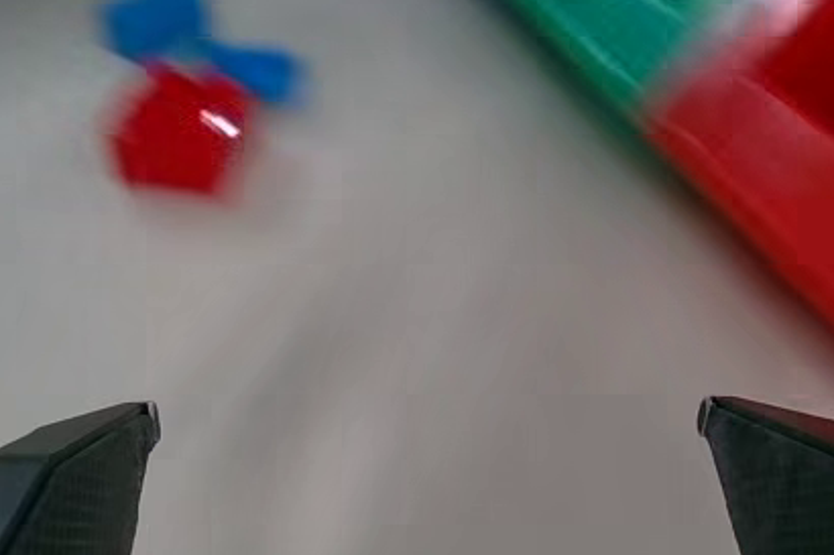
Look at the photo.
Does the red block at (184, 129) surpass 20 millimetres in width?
yes
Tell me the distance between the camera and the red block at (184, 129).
about 214 millimetres
